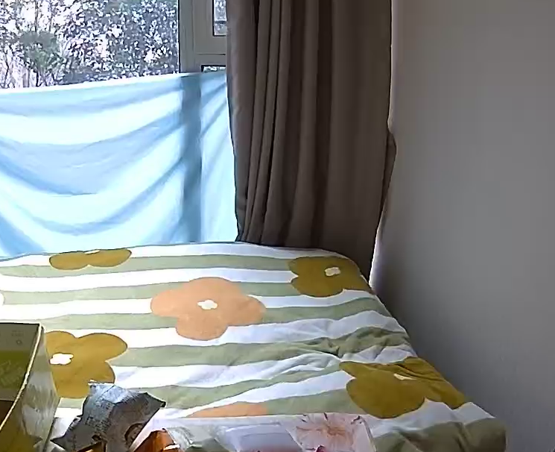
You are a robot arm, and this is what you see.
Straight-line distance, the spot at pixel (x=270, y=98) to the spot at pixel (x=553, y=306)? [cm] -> 104.0 centimetres
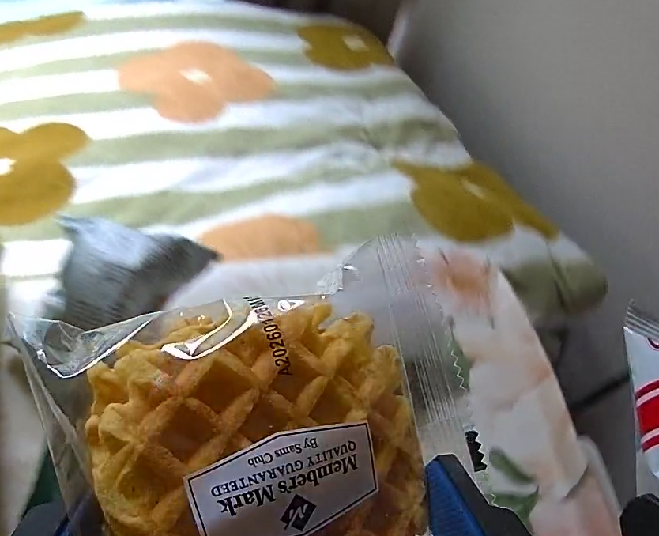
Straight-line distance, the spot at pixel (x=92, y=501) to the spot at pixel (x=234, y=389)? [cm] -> 3.7 centimetres
